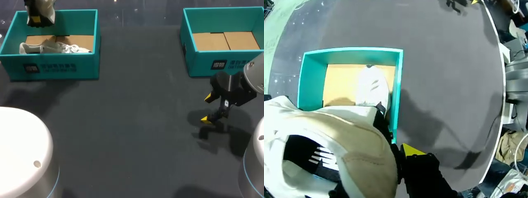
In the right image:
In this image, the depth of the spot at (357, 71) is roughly 0.378 metres.
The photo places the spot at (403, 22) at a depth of 0.387 metres.
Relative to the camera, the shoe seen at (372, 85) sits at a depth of 0.307 metres.
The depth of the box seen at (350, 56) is 0.292 metres.
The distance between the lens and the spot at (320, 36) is 0.368 metres.
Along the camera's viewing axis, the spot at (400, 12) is 0.385 metres out.
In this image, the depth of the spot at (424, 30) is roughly 0.392 metres.
